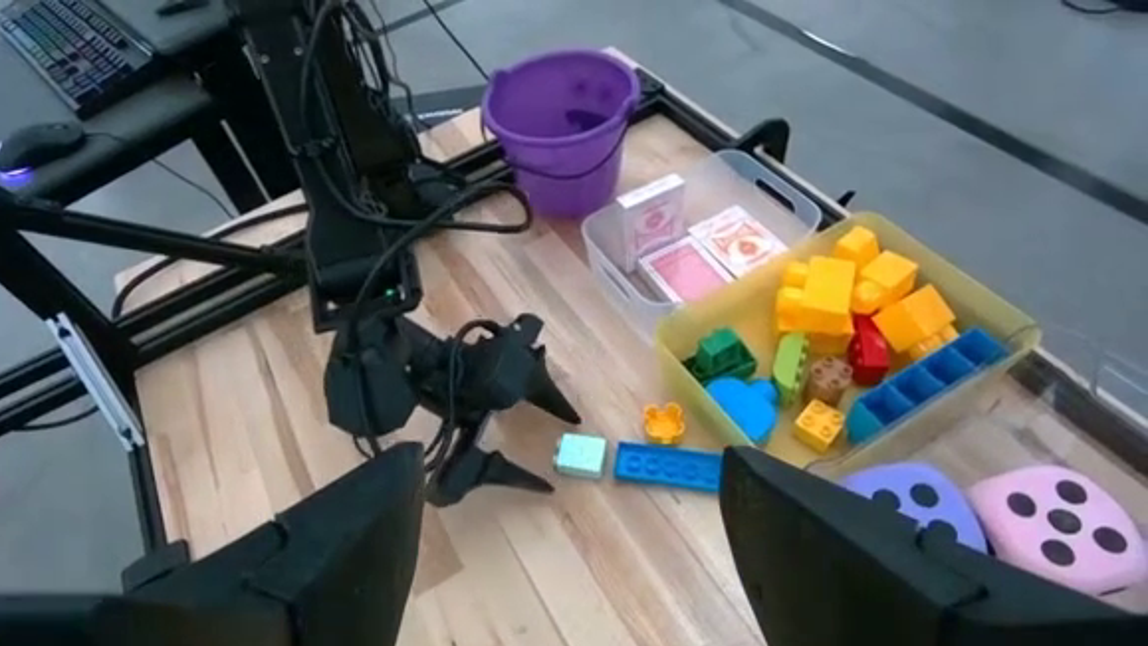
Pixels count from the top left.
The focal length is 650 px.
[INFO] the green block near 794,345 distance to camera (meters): 0.569
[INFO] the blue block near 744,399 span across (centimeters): 5.6
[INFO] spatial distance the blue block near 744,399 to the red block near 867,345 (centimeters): 12.0
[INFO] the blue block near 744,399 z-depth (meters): 0.546
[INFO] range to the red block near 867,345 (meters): 0.554
